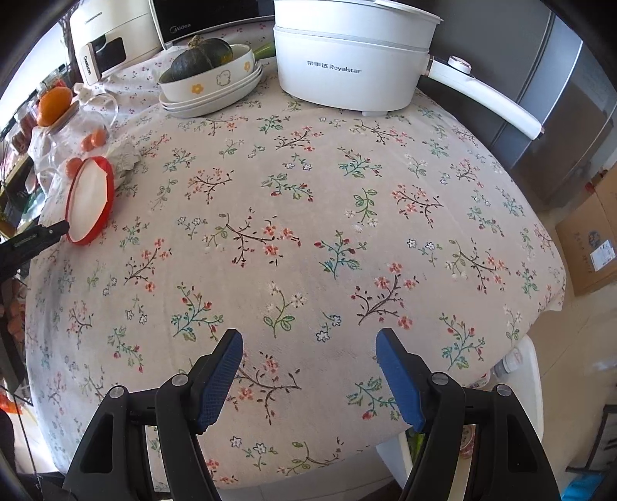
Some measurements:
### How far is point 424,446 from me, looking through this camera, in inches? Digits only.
1.9

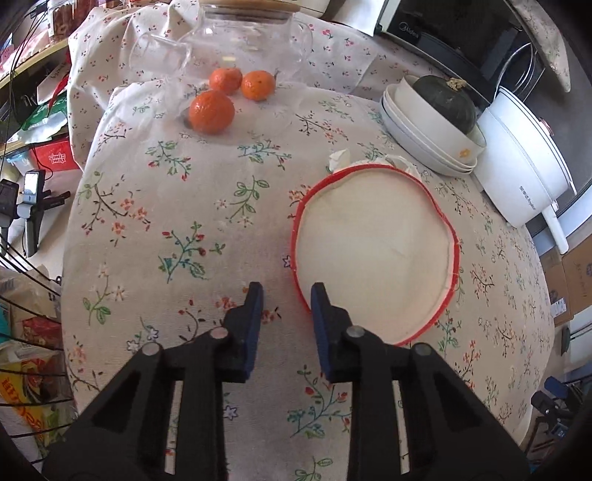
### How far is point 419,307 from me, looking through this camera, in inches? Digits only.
5.0

